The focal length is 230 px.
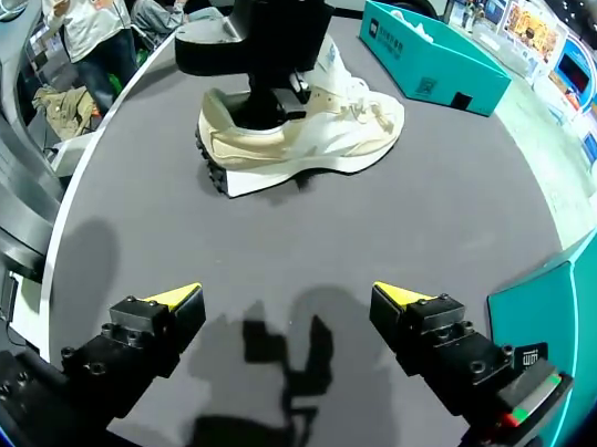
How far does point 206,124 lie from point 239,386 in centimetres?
26.1

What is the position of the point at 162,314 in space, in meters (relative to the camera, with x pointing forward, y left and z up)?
(0.067, 0.046, -0.033)

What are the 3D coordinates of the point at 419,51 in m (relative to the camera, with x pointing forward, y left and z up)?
(0.311, -0.236, 0.317)

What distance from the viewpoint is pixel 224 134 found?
207 millimetres

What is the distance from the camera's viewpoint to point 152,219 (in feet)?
0.827

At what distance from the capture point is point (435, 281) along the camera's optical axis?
0.790 ft

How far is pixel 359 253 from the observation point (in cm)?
25.2

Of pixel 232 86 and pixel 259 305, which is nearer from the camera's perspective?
pixel 259 305

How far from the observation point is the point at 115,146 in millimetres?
302

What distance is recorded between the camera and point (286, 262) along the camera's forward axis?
0.243 metres

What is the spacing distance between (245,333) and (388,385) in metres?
0.159

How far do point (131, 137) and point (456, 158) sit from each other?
572 millimetres

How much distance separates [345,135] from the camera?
0.819ft

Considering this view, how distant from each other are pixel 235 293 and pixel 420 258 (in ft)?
0.697

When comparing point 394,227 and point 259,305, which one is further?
point 394,227

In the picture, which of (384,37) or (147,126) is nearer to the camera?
(147,126)

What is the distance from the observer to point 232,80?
1.266 ft
